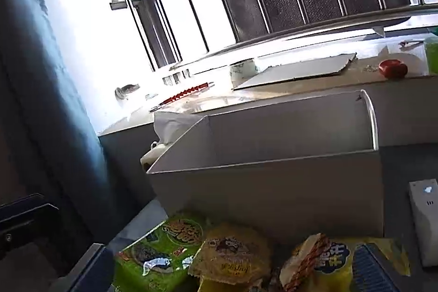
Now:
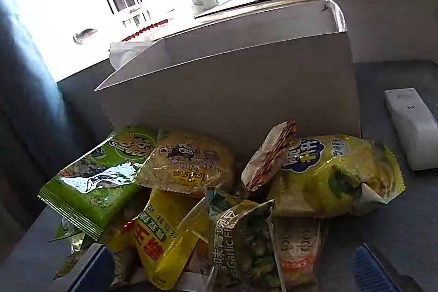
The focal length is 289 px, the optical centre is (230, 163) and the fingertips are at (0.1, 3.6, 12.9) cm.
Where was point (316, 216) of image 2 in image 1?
out of view
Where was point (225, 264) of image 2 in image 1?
out of view
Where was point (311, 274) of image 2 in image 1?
out of view
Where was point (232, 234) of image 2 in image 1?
out of view
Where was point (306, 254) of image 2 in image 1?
out of view
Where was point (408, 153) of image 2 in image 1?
[422, 250]
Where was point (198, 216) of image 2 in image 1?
out of view
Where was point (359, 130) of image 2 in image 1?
[381, 229]
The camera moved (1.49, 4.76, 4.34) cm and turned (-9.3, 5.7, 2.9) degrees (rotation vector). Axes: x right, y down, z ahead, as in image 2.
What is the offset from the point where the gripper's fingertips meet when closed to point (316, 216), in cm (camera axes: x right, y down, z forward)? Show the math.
In image 1: out of view, so can't triangulate
Depth ≈ 19.1 cm
Right of the camera ≈ 5.9 cm
Down from the camera ≈ 3.7 cm
From the fingertips = (right, down, depth) - fingertips = (5.9, 3.7, 19.1) - (0.1, 3.6, 12.9) = (5.8, 0.1, 6.2) cm
Between the fingers? no
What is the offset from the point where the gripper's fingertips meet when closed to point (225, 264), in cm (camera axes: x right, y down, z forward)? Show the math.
In image 1: out of view, so can't triangulate
Depth ≈ 16.3 cm
Right of the camera ≈ -0.3 cm
Down from the camera ≈ 6.0 cm
From the fingertips = (right, down, depth) - fingertips = (-0.3, 6.0, 16.3) - (0.1, 3.6, 12.9) = (-0.4, 2.4, 3.4) cm
Between the fingers? no
